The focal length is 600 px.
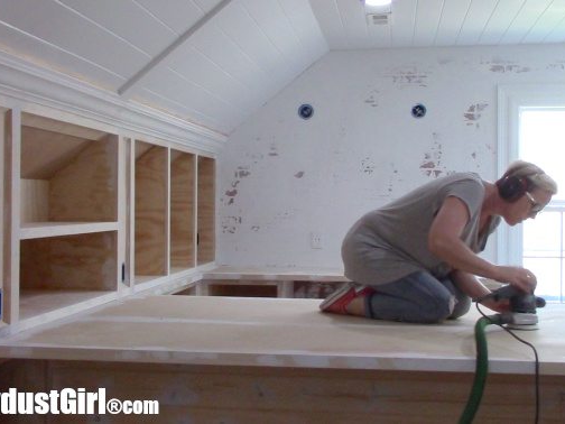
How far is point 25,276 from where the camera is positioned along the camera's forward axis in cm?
285

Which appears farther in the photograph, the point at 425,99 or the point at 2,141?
the point at 425,99

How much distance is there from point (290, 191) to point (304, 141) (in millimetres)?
369

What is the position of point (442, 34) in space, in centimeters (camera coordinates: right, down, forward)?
(104, -116, 391)

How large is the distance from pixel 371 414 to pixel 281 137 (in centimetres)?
266

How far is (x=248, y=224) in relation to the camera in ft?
14.6

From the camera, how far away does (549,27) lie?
374cm

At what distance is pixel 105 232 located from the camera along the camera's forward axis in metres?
2.80

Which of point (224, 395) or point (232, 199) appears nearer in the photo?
point (224, 395)

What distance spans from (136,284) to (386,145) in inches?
81.9

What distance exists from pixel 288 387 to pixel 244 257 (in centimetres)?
242

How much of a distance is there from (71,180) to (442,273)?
173 centimetres

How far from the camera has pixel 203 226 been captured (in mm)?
4402

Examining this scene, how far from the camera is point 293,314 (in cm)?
250

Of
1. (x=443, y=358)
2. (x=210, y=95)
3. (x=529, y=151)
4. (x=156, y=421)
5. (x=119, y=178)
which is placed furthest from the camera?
(x=529, y=151)

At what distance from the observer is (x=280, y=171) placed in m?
4.39

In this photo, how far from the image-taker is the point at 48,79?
210cm

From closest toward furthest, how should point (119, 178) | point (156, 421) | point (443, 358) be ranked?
point (443, 358) → point (156, 421) → point (119, 178)

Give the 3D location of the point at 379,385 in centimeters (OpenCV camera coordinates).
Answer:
(33, 58, 203)

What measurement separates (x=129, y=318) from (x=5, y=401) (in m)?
0.53

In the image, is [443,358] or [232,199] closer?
[443,358]

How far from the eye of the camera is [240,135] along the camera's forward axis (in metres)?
4.44

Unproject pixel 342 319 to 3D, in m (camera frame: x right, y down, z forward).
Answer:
(0.24, 0.43, 2.42)
